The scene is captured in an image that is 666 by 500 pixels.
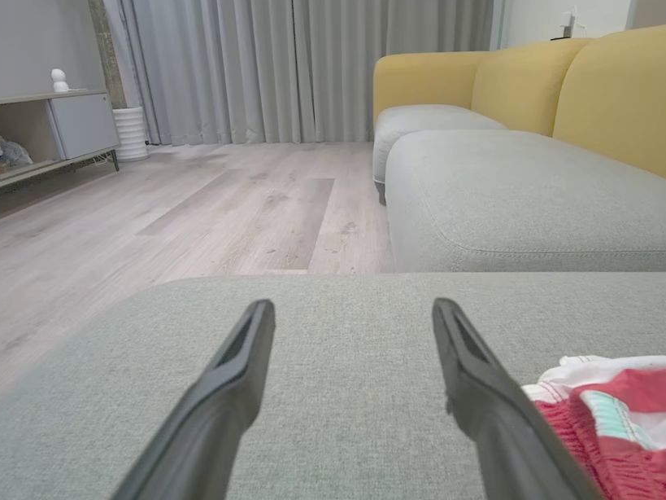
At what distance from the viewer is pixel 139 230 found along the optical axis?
1643 millimetres

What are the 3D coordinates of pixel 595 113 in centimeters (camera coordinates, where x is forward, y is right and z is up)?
(118.3, 79.6, 41.5)

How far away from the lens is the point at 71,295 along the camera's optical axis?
116.8 centimetres

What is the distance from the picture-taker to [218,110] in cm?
358.5

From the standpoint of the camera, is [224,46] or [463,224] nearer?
[463,224]

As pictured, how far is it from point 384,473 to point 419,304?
0.167m

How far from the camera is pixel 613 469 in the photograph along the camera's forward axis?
0.136 metres

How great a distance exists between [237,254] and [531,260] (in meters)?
1.044

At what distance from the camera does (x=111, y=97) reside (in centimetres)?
293.1

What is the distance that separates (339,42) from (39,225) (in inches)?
102.11

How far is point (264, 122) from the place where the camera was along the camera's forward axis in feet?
11.829

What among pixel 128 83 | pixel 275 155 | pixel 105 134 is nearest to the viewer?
pixel 105 134

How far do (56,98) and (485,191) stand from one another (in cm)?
238.2

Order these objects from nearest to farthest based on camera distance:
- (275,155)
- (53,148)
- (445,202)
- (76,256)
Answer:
(445,202)
(76,256)
(53,148)
(275,155)

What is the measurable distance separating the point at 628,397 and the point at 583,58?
1.508 m

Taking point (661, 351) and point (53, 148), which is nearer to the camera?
point (661, 351)

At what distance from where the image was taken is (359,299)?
34.6 centimetres

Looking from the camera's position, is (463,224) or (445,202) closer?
(463,224)

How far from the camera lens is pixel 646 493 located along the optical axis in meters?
0.125

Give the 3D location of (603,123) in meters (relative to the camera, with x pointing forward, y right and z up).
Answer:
(1.135, 0.790, 0.371)

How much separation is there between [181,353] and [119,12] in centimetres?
396.6

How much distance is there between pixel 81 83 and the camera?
283.3 cm

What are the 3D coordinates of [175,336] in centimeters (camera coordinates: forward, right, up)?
(31.3, -12.4, -6.8)
